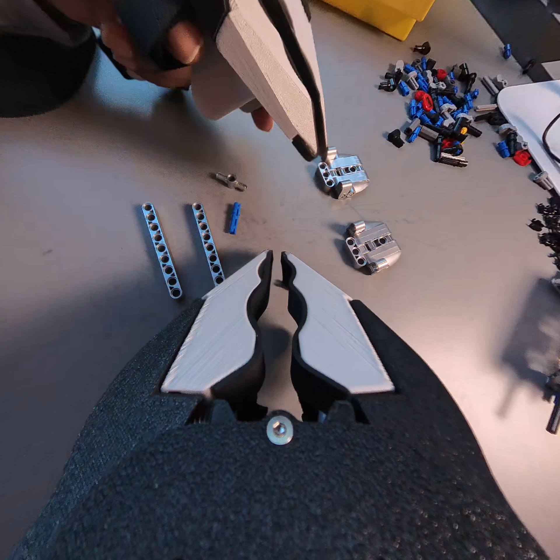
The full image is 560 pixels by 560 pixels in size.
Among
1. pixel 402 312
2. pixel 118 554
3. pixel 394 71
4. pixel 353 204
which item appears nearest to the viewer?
pixel 118 554

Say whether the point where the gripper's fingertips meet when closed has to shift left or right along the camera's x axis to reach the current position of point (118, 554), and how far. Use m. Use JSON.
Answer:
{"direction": "left", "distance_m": 0.025}

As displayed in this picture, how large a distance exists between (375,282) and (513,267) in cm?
12.2

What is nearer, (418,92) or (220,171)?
(220,171)

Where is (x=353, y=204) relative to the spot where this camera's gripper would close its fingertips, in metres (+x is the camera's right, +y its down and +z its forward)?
(0.060, -0.046, 0.038)

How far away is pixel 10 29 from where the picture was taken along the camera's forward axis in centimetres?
16.1

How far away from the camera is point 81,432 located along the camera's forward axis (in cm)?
12.7

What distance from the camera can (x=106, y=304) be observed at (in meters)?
0.147

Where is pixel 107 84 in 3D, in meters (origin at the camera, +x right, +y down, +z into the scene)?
(-0.142, -0.160, 0.193)

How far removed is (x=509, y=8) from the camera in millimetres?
301

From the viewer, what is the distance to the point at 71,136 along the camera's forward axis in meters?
0.176

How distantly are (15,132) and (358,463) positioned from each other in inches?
11.09

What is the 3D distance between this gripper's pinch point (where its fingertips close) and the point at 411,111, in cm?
20.3

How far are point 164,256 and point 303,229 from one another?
0.099 metres

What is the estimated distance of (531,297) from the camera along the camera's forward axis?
18.6 centimetres

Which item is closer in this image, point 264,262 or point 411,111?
point 264,262

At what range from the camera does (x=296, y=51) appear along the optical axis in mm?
116

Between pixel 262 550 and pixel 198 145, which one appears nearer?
pixel 262 550

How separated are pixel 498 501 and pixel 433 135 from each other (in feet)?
0.855

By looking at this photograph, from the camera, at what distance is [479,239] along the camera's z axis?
0.642 feet

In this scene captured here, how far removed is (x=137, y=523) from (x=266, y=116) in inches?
7.34

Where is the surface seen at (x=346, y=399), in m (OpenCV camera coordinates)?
(0.018, 0.032, 0.063)

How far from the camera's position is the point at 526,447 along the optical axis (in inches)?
6.04

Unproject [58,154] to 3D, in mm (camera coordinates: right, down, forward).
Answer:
(-161, -91, 170)

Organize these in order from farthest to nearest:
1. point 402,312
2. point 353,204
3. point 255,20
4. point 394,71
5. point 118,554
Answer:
point 394,71 → point 353,204 → point 402,312 → point 255,20 → point 118,554

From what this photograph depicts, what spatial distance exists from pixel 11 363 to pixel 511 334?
0.326m

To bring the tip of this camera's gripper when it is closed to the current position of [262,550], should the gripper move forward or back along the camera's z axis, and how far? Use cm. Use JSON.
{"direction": "back", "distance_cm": 11.5}
